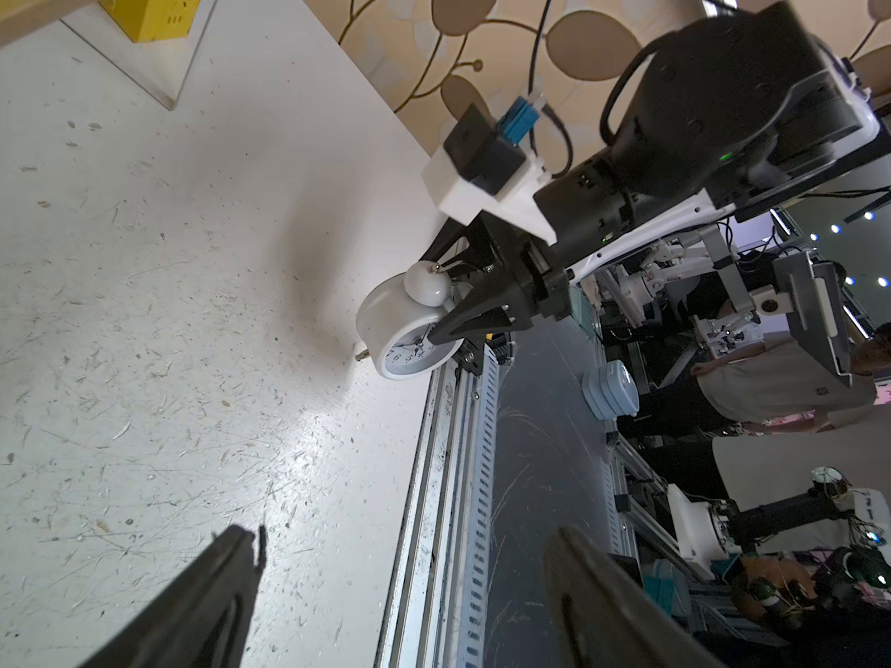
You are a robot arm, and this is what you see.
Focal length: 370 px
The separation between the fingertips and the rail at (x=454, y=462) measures 35.0 cm.
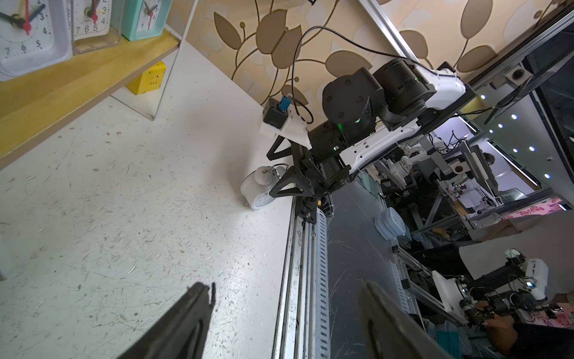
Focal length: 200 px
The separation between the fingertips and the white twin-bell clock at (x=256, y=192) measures 30.3 cm.
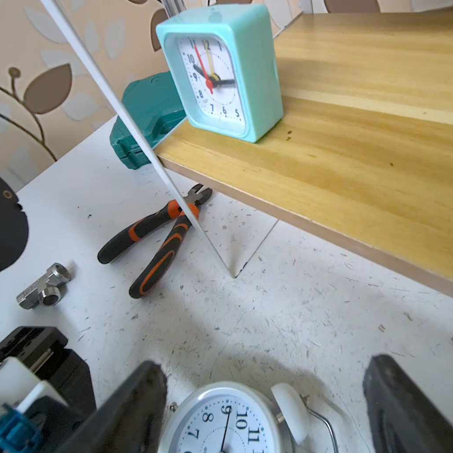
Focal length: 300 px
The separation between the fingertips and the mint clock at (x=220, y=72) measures 14.3 cm.
